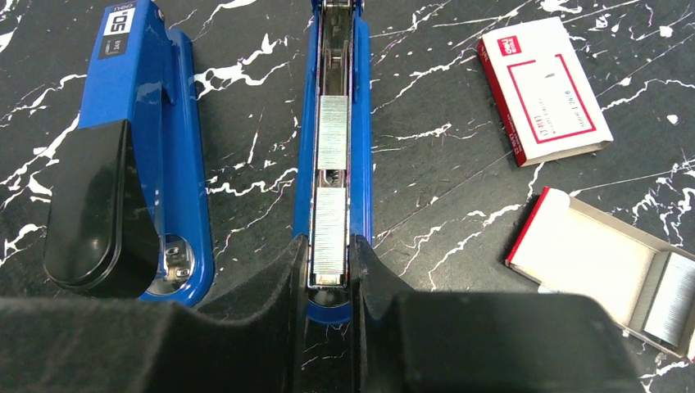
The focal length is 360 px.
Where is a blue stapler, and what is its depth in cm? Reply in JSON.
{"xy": [129, 245], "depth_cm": 12.1}
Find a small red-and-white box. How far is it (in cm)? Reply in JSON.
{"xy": [556, 126], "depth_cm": 15.8}
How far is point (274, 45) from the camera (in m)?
0.198
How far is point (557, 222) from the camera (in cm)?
14.9
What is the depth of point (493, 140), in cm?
17.1
